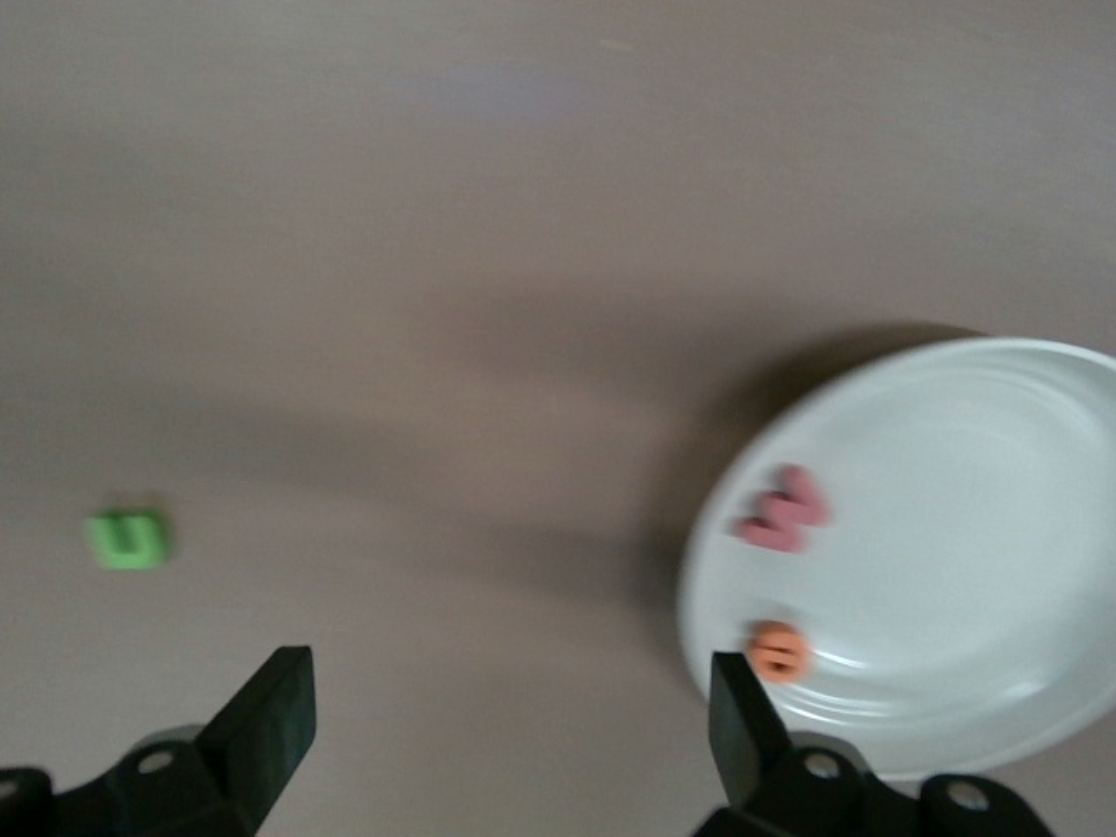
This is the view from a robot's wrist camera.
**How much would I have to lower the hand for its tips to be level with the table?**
10.7 cm

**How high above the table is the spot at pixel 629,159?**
0.0 cm

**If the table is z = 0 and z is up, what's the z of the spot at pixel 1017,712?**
1.5 cm

